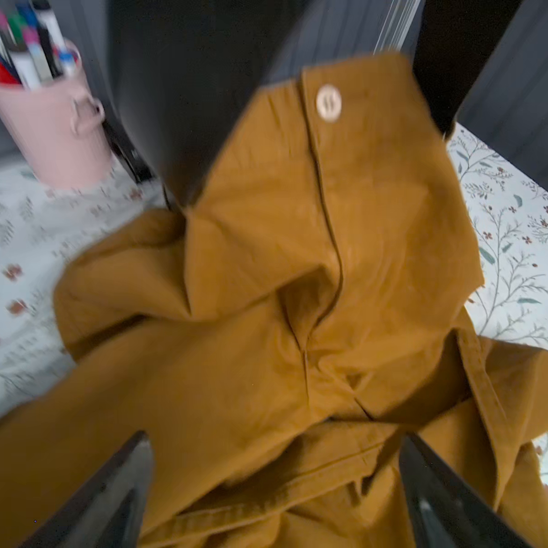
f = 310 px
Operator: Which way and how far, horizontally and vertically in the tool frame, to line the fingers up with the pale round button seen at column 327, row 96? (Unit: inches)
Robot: right 1 in, up 4 in
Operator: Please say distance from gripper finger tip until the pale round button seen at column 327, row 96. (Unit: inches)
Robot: approx. 6 in
